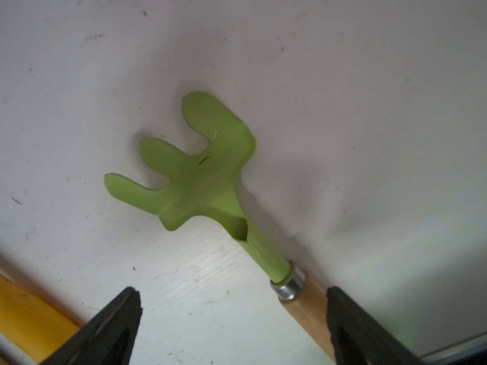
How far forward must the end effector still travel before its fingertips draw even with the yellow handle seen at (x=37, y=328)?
Around 0.017 m.
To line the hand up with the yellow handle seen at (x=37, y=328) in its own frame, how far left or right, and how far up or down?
0.128 m left and 0.055 m down.
